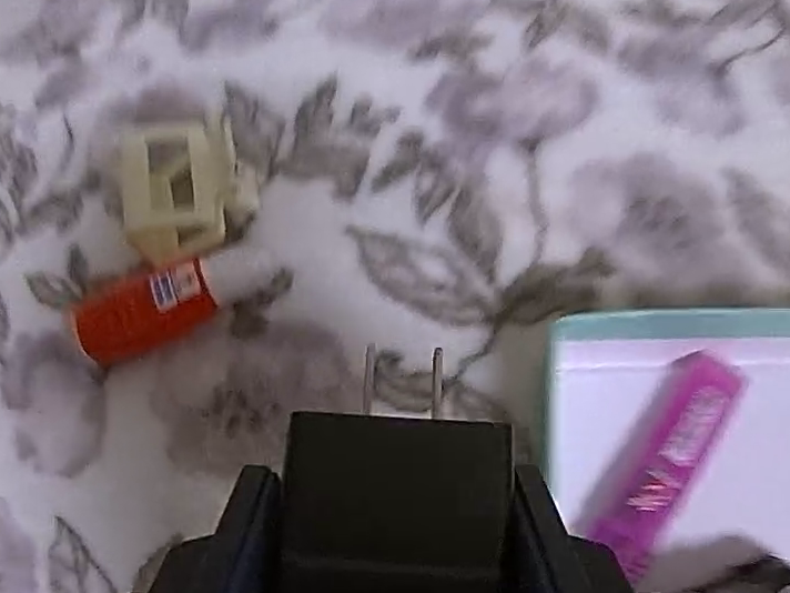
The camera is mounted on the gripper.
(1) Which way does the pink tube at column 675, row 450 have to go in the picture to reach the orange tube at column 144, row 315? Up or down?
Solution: up
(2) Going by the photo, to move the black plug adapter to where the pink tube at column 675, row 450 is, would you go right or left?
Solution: right
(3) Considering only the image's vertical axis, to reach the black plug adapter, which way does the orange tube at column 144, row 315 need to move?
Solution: down
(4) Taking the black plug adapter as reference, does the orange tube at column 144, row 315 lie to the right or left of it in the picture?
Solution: left
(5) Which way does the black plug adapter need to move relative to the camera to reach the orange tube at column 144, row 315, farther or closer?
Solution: farther
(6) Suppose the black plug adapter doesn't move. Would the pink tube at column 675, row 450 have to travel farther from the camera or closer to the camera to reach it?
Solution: closer
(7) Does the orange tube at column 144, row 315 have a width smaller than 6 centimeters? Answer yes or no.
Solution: yes
